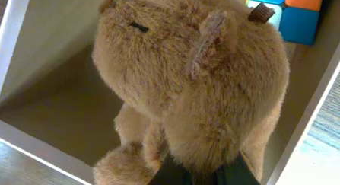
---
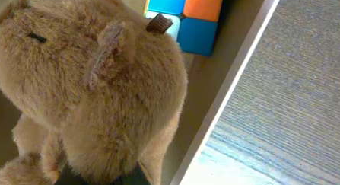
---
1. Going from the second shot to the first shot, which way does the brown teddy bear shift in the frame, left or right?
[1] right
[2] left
[1]
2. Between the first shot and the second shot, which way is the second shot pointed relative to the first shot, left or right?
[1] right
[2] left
[1]
